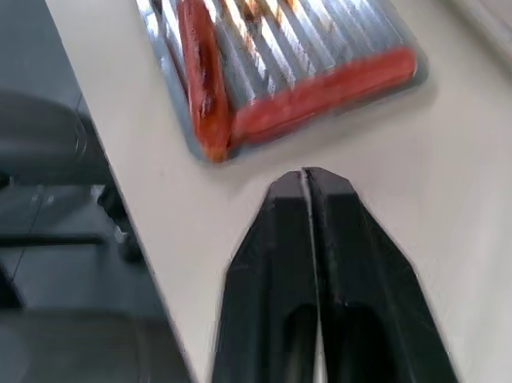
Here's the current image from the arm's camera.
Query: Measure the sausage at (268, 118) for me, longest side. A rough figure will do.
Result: 12 cm
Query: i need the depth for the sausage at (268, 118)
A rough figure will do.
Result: 23 cm
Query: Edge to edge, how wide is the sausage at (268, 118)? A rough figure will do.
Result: 2 cm
